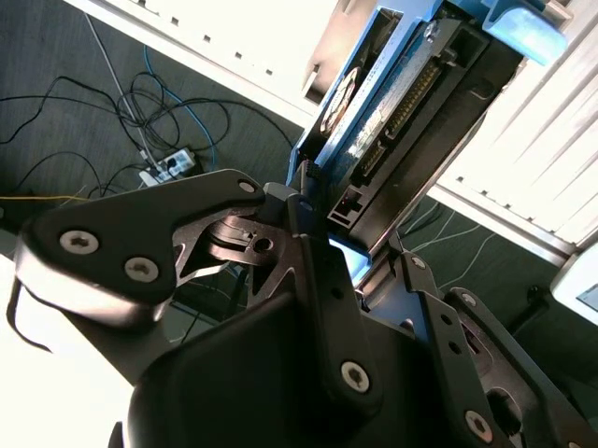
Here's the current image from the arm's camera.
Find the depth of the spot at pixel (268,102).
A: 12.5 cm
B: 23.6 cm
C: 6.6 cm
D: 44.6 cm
D
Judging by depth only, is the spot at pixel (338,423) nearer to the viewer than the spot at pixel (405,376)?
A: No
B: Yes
B
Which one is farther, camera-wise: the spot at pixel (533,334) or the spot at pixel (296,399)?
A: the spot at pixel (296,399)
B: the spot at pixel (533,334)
B
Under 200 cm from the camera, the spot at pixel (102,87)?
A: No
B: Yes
B
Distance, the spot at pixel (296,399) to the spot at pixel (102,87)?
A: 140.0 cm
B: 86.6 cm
A
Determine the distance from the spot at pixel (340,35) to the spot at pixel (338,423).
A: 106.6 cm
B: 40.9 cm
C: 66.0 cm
B
